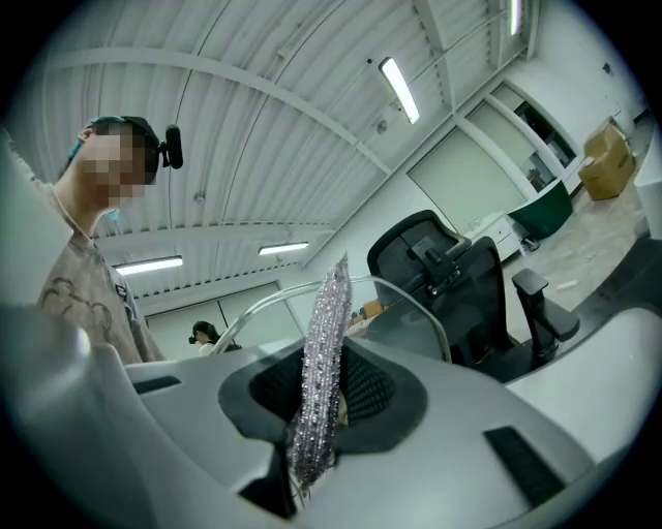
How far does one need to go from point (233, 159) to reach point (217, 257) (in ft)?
6.53

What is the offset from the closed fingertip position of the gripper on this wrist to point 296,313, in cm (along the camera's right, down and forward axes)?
(-93.6, 144.5, 417.1)

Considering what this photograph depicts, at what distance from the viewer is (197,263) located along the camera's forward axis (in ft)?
7.92

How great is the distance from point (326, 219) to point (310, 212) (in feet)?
2.18

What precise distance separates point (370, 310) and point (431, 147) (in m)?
3.86

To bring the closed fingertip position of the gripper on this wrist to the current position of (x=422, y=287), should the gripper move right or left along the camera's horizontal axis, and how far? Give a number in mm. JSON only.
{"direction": "right", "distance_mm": 252}

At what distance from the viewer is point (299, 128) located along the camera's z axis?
57.72 inches

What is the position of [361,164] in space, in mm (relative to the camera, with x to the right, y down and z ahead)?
(591, -1777, 2577)

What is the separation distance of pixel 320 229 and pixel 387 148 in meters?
2.26

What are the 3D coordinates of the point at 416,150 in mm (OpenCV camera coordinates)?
(1846, -2360, 2653)

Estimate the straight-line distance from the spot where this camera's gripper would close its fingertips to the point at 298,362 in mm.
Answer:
28

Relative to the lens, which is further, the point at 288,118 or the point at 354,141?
the point at 354,141

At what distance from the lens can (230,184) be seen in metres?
1.62

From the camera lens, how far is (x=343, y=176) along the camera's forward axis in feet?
8.71

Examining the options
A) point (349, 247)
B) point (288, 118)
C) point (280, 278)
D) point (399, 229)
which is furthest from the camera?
point (280, 278)

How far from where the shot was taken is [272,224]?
9.210ft

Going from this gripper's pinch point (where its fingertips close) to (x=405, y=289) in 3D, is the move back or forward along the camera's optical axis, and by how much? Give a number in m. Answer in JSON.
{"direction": "forward", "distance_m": 0.287}

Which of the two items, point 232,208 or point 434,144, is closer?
point 232,208

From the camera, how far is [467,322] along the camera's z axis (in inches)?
15.72

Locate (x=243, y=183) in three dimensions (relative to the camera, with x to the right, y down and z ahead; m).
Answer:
(-1.092, -0.994, 1.725)

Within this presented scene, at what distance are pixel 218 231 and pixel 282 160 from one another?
54.97 inches

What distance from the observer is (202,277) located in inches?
111.85

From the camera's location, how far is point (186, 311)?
2.86 m

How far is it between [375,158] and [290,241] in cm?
251.2

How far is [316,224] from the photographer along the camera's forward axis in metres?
3.68

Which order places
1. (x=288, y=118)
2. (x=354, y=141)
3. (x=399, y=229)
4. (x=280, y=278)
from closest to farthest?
1. (x=399, y=229)
2. (x=288, y=118)
3. (x=354, y=141)
4. (x=280, y=278)

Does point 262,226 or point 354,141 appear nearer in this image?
point 354,141
